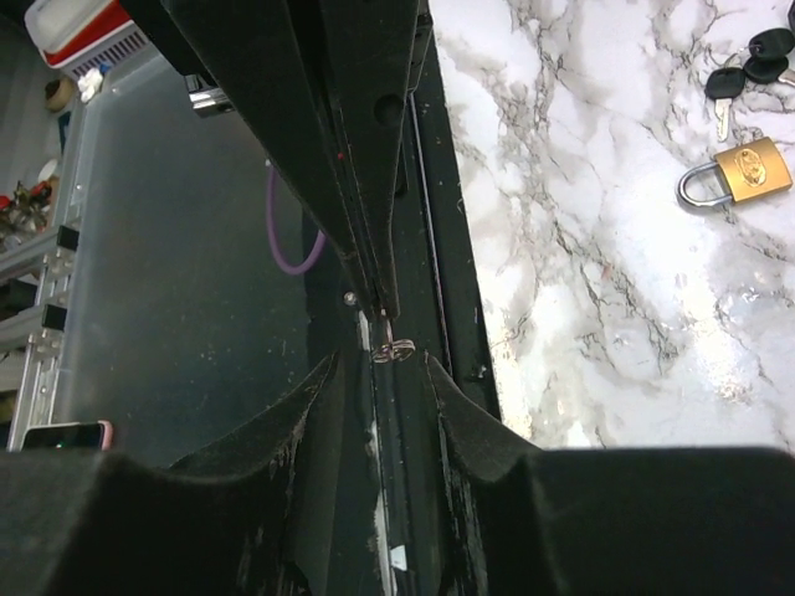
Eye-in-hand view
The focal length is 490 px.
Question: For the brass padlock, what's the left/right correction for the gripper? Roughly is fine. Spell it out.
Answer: Right two hundred twenty-seven millimetres.

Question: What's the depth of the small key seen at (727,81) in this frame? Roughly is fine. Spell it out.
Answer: Three hundred thirty millimetres.

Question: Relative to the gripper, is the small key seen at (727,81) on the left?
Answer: No.

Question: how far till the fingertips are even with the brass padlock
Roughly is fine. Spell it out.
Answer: One hundred seventy-five millimetres.

